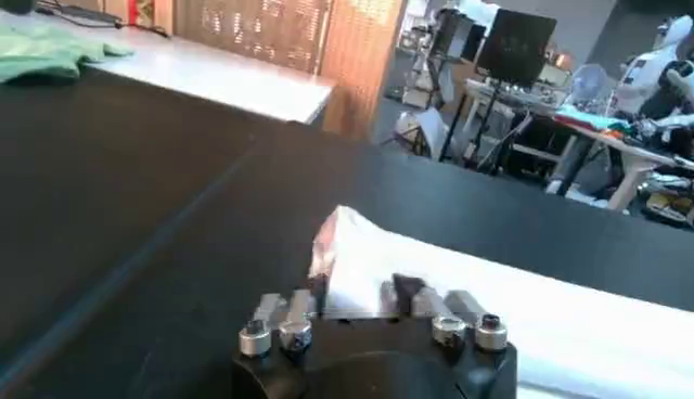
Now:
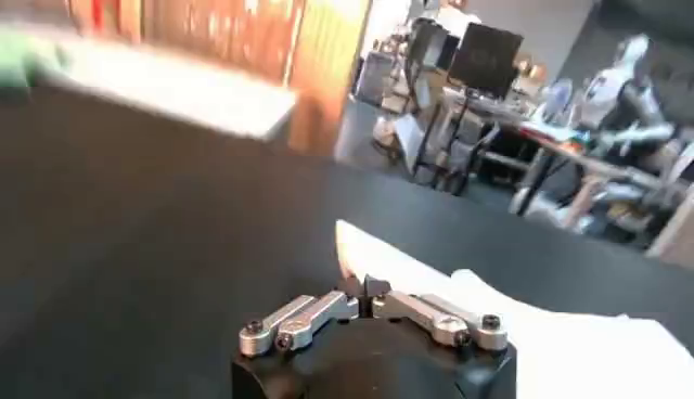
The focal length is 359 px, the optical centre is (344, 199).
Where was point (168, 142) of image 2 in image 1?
[218, 127]
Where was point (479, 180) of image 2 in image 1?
[508, 173]
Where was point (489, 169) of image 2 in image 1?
[517, 163]
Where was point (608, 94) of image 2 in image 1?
[648, 79]
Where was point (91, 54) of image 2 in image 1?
[131, 48]
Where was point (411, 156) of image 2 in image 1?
[437, 150]
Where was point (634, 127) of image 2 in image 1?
[677, 113]
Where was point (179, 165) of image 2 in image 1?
[233, 149]
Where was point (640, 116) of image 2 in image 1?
[683, 102]
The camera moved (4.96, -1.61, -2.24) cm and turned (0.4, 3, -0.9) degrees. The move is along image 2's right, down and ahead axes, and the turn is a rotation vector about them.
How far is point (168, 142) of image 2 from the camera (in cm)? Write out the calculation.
Match in image 1: (218, 127)
Lens distortion: small
Without the rotation = (218, 127) rotated by (-0.4, -3, 0.9) degrees = (198, 126)
Disparity in x = 198 - 168 = 30 px
Pixels from centre = 198 - 344 = -146 px
Depth = (focal length * move right - pixels from centre * move ahead) / disparity = (359 * 4.96 - (-146) * (-2.24)) / 30 = (1780.64 - 327.04) / 30 = 1453.6 / 30 = 48.5 cm
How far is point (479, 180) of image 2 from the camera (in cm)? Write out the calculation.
Match in image 1: (508, 173)
Lens distortion: small
Without the rotation = (508, 173) rotated by (-0.4, -3, 0.9) degrees = (486, 178)
Disparity in x = 486 - 479 = 7 px, too small to triangulate
Depth: about 390.9 cm
